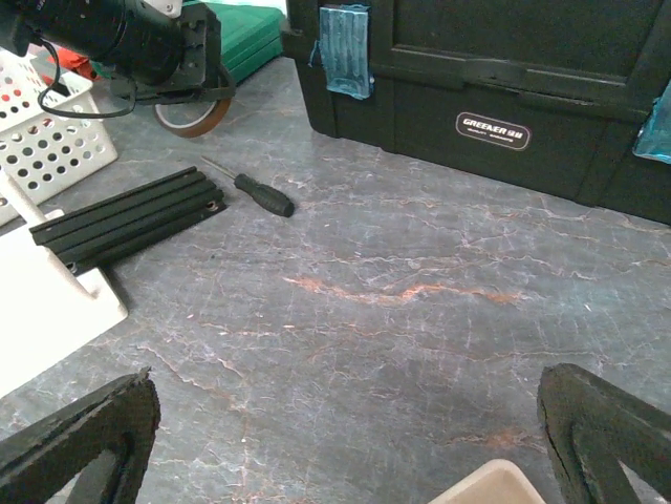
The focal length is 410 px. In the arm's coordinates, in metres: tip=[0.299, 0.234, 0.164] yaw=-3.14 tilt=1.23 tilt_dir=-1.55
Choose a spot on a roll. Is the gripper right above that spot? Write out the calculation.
Roll: pixel (194, 110)
Going straight down, the gripper lands: below the image
Offset right in the image: about -0.130 m
Offset up in the image: about 0.282 m
Image right, in the arm's axes = (cos(yaw), sin(yaw)) = (cos(-3.14), sin(-3.14)) = (-1.000, -0.002)
Image up, in the arm's axes = (-sin(yaw), cos(yaw)) = (0.002, -1.000)
Move = offset right * image right + offset up * image up = -0.130 * (-1.000, -0.002) + 0.282 * (0.002, -1.000) = (0.131, -0.282) m
New position = tip + move = (0.299, 0.234) + (0.131, -0.282) = (0.430, -0.048) m
Distance to move = sqrt(0.131^2 + (-0.282)^2) = 0.311 m
Lined up (within 0.02 m)? 0.311 >= 0.02, so no
